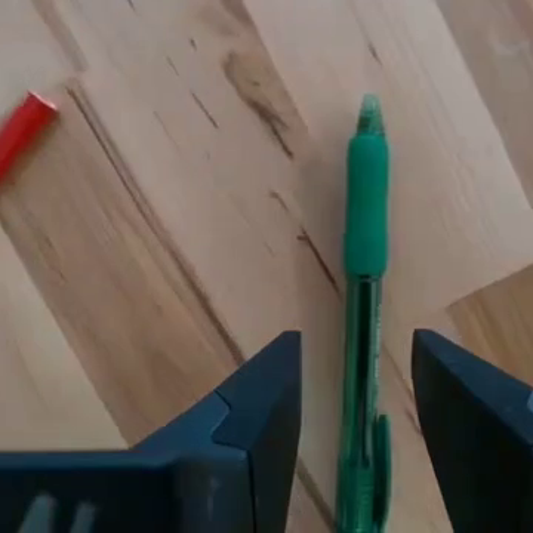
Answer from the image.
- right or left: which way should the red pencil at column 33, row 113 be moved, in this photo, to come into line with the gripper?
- right
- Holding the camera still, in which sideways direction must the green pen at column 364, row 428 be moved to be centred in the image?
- left
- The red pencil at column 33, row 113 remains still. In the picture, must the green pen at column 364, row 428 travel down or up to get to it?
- up
